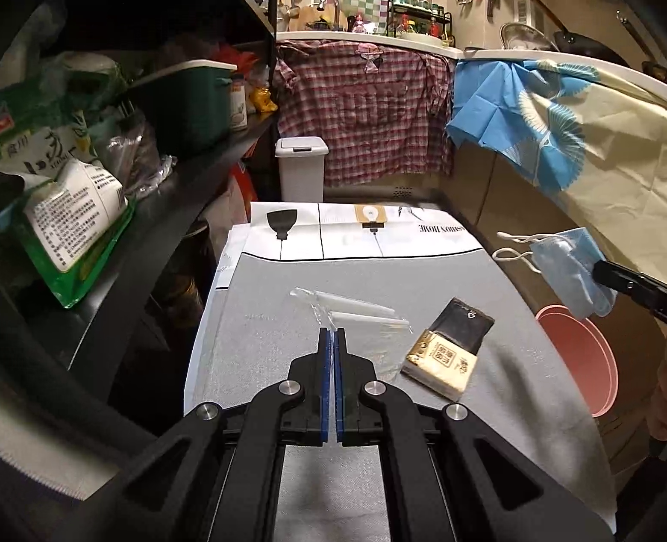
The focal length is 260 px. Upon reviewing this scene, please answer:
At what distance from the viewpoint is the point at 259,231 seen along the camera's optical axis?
0.45 m

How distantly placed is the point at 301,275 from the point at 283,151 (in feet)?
2.08

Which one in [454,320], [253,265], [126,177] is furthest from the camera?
[253,265]

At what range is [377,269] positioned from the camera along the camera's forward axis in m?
0.39

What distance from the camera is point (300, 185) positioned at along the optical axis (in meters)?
0.94

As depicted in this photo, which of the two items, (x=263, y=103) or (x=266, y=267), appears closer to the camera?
(x=266, y=267)

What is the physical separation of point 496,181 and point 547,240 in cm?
79.9

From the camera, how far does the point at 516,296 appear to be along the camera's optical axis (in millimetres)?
338

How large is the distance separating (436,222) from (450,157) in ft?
2.58

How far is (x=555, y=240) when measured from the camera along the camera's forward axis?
6.13 inches

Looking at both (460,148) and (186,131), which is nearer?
(186,131)

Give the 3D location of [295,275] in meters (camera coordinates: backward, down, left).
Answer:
(-0.370, 0.006, 0.054)

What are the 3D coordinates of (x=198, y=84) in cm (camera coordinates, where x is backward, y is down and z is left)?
(-29.6, -29.2, 21.2)

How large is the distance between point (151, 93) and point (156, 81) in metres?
0.02

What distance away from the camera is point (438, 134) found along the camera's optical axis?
1015mm

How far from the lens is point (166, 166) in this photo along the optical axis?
285 millimetres

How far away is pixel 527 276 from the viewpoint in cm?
67.0

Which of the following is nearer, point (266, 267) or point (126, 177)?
point (126, 177)

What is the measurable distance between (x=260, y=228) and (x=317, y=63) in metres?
0.83

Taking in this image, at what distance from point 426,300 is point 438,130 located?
100.3 centimetres

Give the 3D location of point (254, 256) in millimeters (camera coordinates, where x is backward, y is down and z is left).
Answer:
(-386, -22, 120)

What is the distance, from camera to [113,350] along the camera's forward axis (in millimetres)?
125

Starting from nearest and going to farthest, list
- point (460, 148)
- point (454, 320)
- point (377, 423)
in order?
1. point (377, 423)
2. point (454, 320)
3. point (460, 148)
